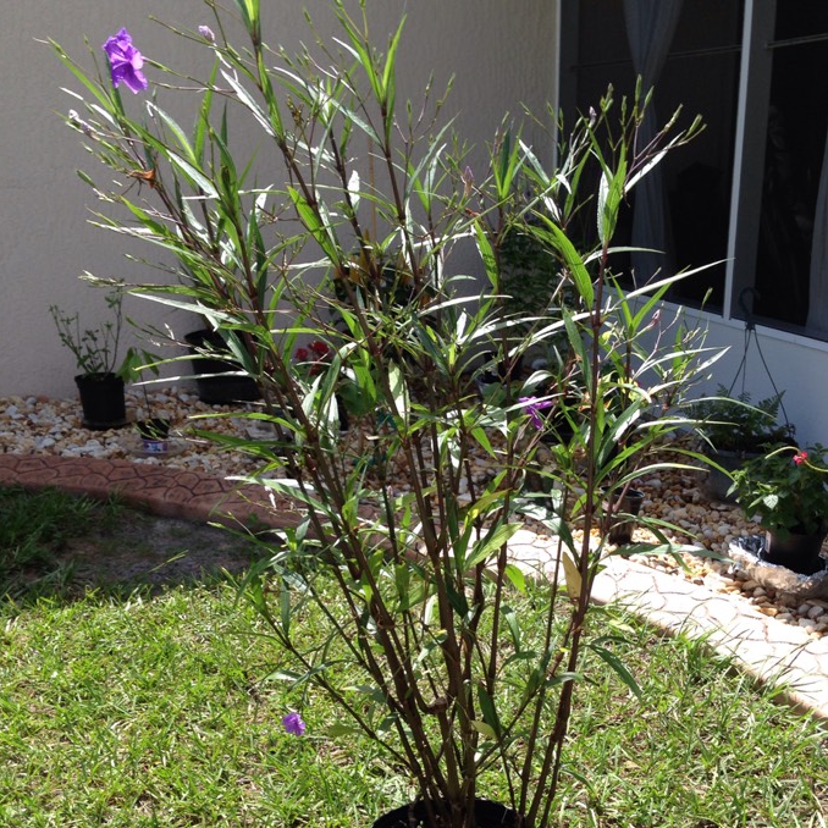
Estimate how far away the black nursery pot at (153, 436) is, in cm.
541.4
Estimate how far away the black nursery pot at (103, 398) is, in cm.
573.8
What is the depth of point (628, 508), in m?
4.203
